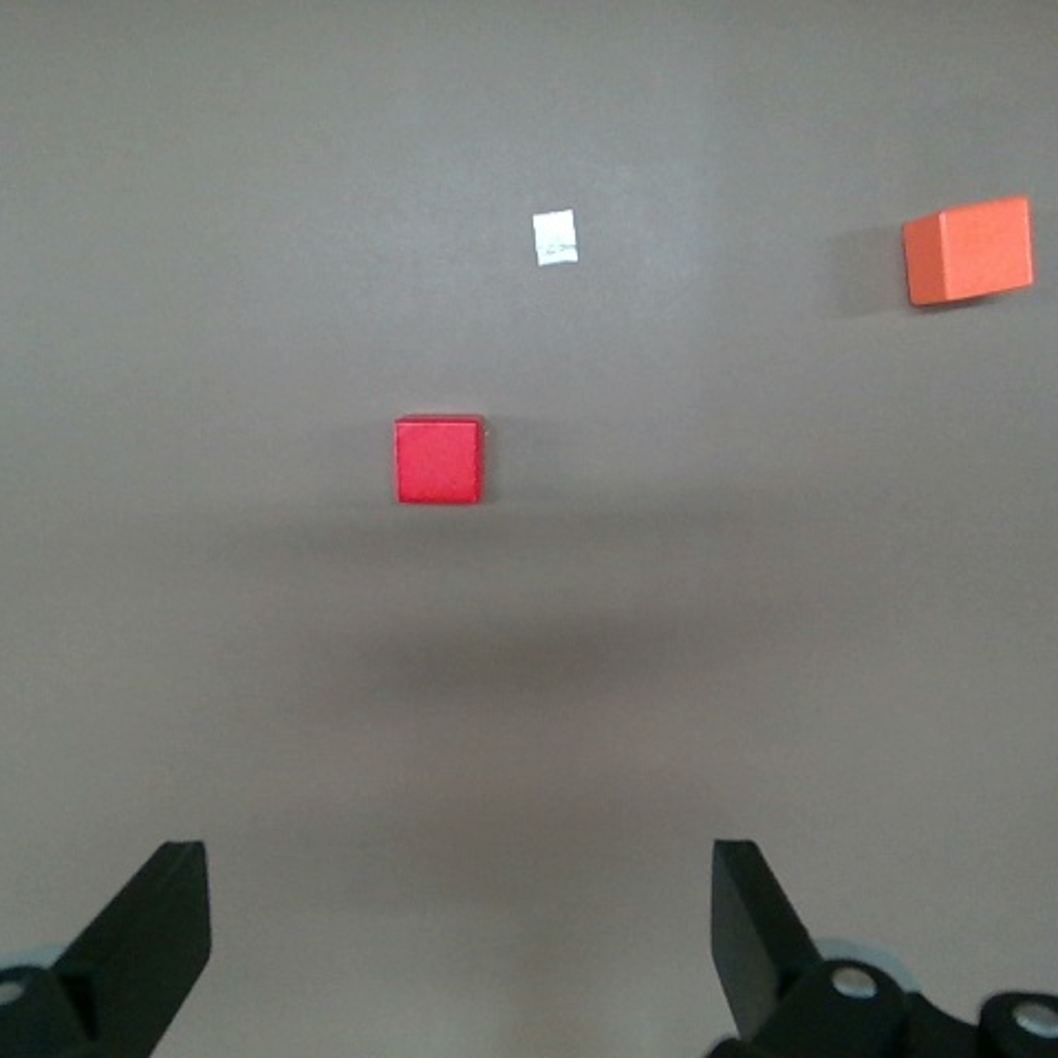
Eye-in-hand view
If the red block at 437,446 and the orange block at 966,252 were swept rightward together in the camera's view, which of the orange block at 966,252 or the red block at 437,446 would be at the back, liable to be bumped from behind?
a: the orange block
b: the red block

b

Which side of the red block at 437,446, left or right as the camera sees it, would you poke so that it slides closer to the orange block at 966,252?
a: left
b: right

a

